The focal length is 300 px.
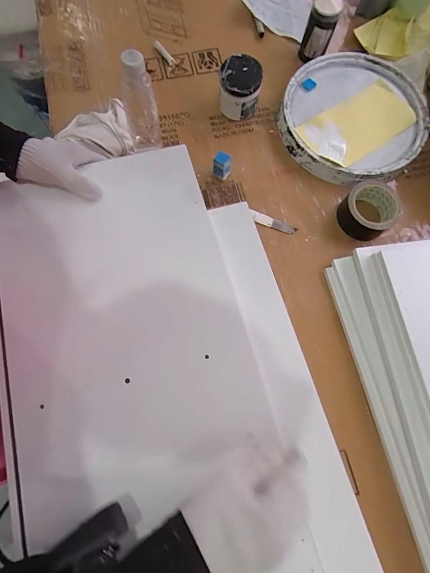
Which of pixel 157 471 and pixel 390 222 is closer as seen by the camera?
pixel 157 471

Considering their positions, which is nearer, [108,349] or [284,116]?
[108,349]

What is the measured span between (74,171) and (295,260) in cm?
38.6

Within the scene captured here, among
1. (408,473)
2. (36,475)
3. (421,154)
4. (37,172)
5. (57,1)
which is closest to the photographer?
(36,475)

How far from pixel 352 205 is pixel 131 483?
20.68 inches

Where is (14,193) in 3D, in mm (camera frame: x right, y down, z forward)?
(-276, -129, 413)

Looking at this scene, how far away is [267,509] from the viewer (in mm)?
264

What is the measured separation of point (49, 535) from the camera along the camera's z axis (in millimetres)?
300

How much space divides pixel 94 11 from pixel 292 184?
662mm

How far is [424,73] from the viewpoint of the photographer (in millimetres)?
593

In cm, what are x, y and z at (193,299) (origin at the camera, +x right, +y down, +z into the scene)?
(-2.7, 1.6, 37.7)

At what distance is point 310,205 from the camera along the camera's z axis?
57.3 cm

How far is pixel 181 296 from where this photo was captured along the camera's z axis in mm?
377

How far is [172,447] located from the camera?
1.076ft

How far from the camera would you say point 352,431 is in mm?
475

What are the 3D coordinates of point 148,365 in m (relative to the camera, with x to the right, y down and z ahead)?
(-0.078, 0.093, 0.353)

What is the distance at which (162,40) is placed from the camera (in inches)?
27.07

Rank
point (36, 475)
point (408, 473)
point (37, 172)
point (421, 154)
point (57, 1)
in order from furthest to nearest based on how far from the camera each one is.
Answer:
point (57, 1)
point (421, 154)
point (408, 473)
point (37, 172)
point (36, 475)

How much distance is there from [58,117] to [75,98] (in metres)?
0.06

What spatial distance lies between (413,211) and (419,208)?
1.1cm

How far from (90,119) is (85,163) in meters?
0.22

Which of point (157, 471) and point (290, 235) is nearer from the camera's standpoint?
point (157, 471)

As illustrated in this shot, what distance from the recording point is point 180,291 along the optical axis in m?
0.38
